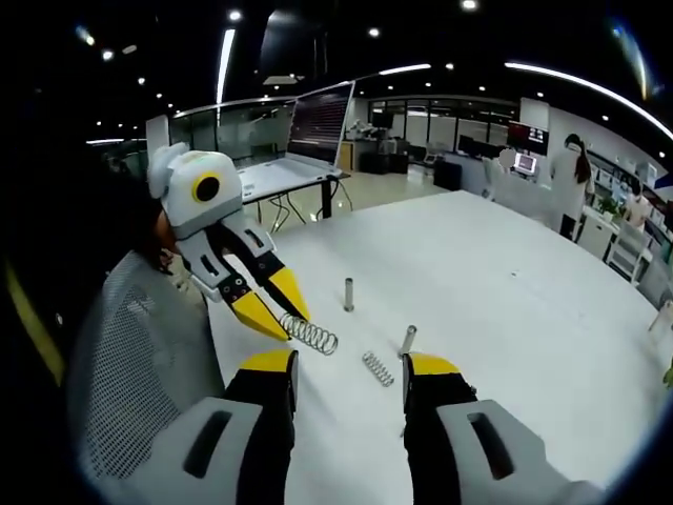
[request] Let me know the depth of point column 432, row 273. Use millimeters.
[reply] Approximately 430 mm.
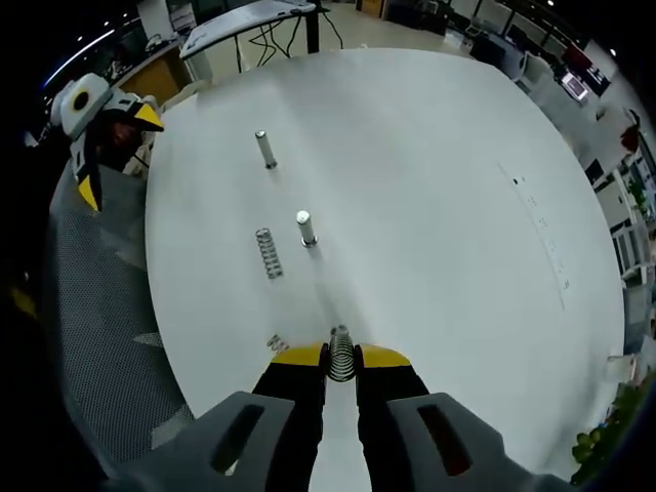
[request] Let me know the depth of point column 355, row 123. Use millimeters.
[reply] Approximately 283 mm.
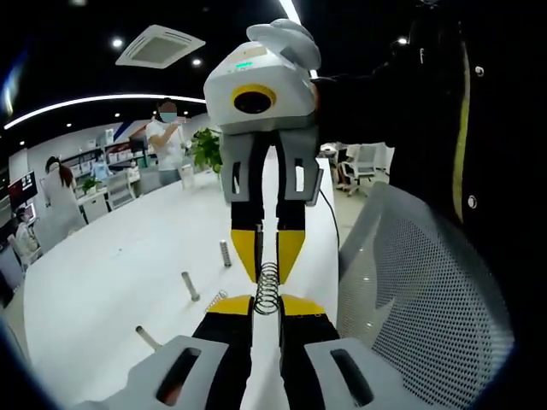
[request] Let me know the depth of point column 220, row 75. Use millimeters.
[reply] Approximately 78 mm.
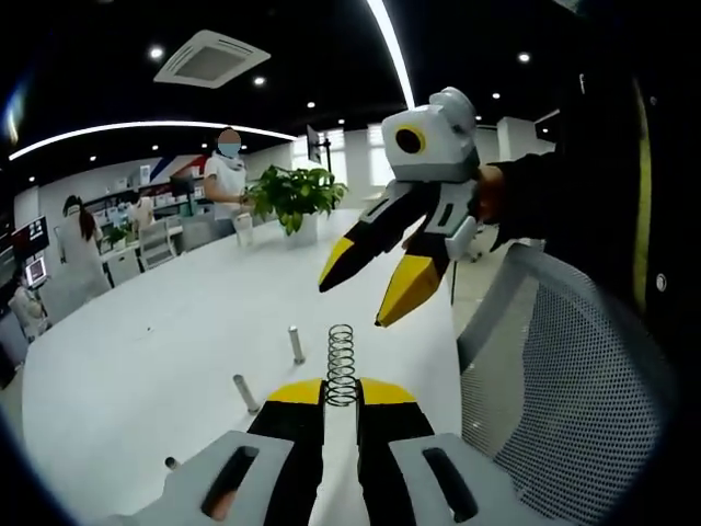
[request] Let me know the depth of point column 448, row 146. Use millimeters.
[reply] Approximately 145 mm.
